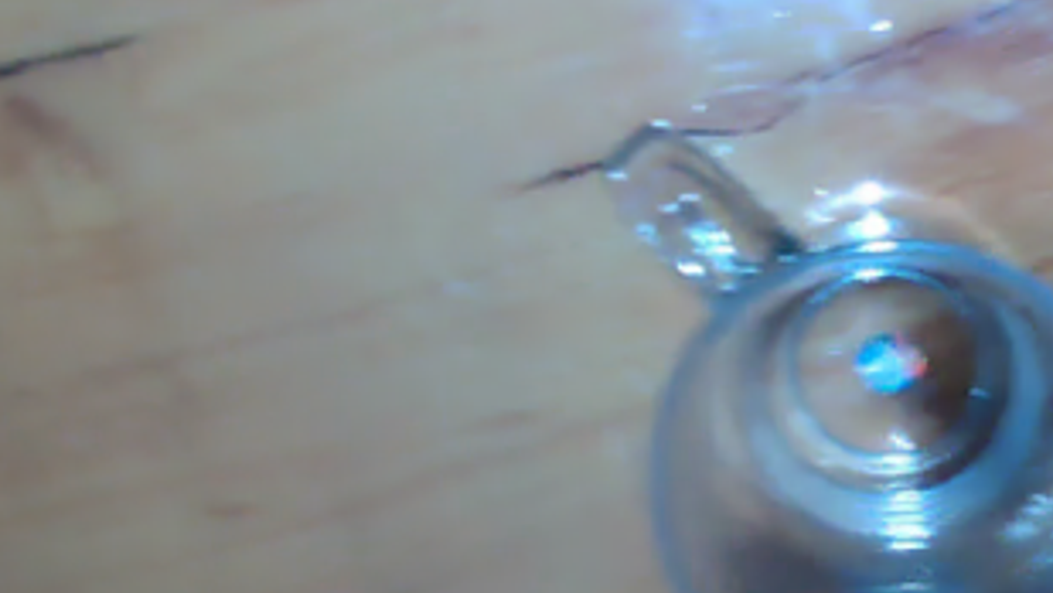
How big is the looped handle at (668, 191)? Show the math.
Real size ~ 4.8 cm
Opposite edges: (620, 148), (757, 271)
Size in the image = sqrt((757 - 620)**2 + (271 - 148)**2) = 184 px
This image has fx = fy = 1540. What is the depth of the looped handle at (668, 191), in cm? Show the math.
Distance = focal length * real size / size in the image = 1540 * 4.8 / 184 = 40.2 cm
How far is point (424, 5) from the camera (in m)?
0.40
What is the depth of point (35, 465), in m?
0.43
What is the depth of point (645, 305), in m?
0.41
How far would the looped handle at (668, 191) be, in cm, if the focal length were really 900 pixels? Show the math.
Distance = focal length * real size / size in the image = 900 * 4.8 / 184 = 23.5 cm
